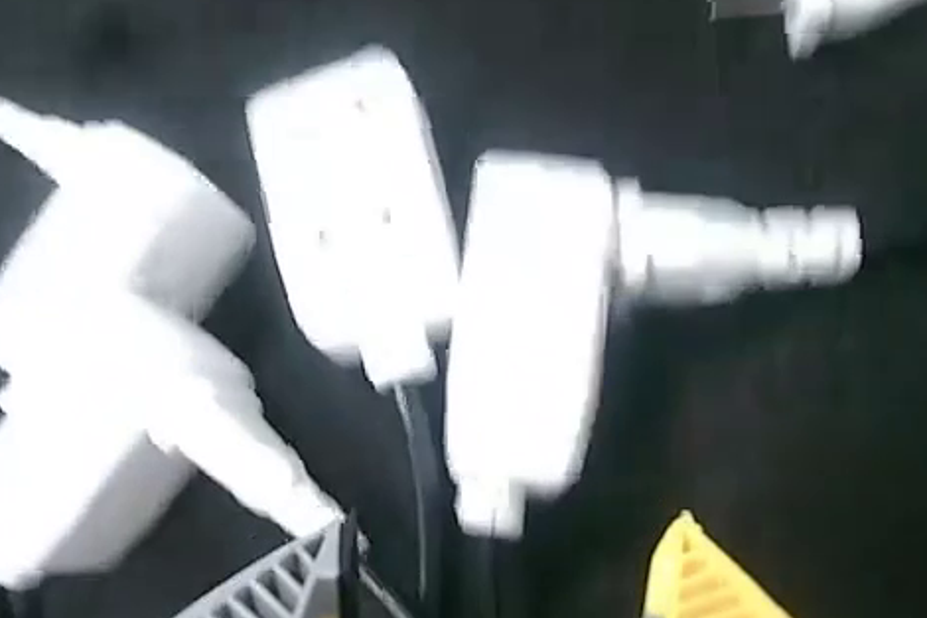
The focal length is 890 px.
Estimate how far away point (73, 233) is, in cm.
15.7
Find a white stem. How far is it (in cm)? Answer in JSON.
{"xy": [730, 243], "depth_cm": 13.1}
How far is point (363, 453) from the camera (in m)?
0.162
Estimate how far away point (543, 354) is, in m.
0.128
